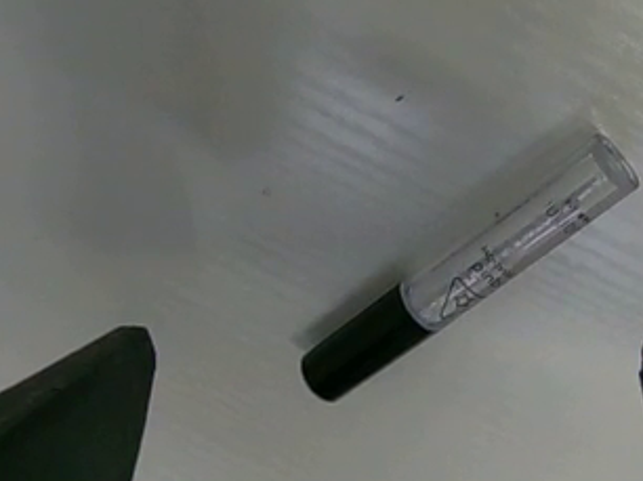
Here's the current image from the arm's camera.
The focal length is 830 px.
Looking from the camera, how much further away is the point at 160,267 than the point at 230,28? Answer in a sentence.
In this image, the point at 160,267 is behind the point at 230,28 by roughly 0.036 m.
